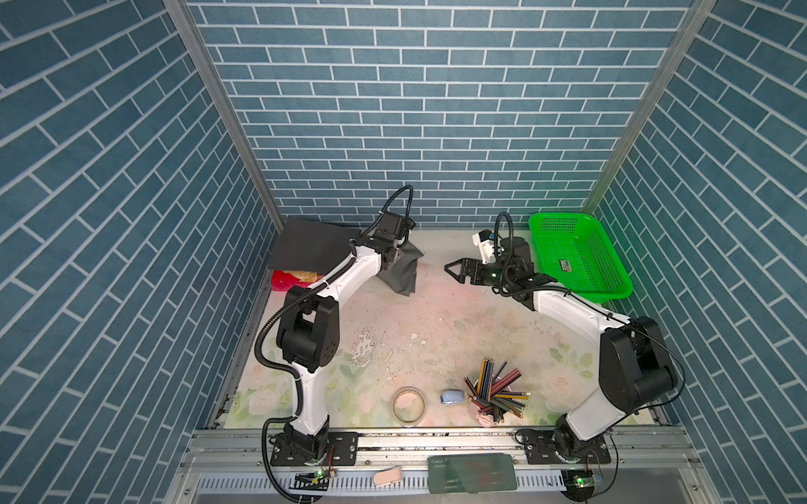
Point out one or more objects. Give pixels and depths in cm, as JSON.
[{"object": "pink eraser block", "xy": [392, 474], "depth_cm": 69.5}, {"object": "small blue pencil sharpener", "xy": [447, 397], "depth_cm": 79.9}, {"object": "bundle of coloured pencils", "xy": [490, 392], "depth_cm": 76.0}, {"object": "roll of clear tape", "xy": [409, 406], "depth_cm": 81.7}]
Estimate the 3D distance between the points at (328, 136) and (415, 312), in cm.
62.0
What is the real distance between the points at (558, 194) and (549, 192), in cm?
3.8
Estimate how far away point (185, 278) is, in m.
0.743
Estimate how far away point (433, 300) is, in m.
1.041
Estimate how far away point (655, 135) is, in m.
0.872
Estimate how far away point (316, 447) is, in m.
0.657
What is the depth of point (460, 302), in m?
1.034
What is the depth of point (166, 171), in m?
0.690
